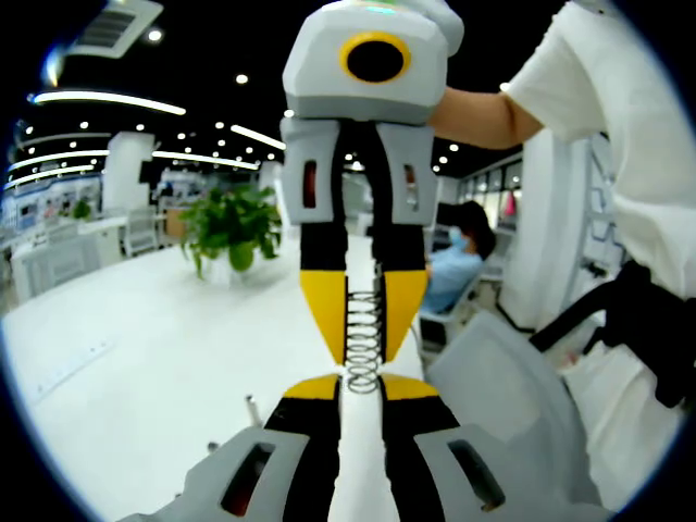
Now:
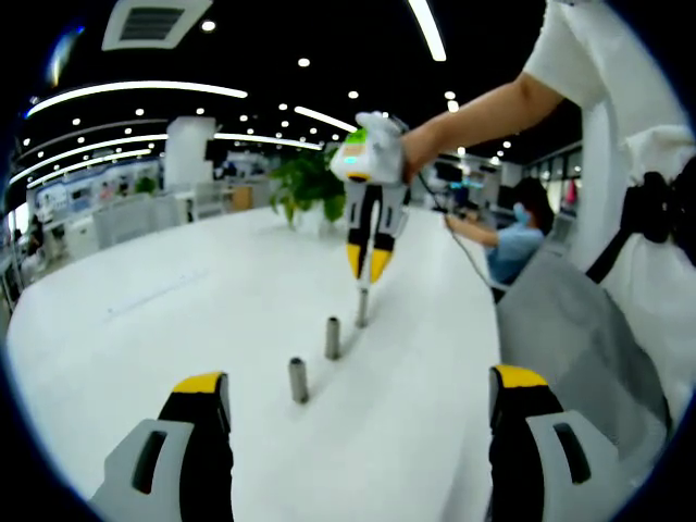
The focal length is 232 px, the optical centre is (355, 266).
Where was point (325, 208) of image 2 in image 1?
[231, 256]
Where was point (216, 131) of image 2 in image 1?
[155, 148]
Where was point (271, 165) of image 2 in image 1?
[208, 185]
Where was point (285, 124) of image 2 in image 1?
[222, 143]
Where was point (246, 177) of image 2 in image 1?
[182, 199]
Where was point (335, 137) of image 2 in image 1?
[271, 156]
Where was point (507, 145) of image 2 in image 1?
[443, 160]
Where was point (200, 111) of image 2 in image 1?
[140, 127]
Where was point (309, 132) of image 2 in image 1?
[245, 151]
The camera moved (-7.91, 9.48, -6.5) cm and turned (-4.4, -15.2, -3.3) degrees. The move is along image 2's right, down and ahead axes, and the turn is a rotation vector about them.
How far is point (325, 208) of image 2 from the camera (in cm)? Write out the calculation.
Match in image 1: (231, 256)
Lens distortion: too large to triangulate
Depth ≈ 69.0 cm
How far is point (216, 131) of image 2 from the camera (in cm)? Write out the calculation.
Match in image 1: (155, 148)
Lens distortion: too large to triangulate
Depth ≈ 415.6 cm
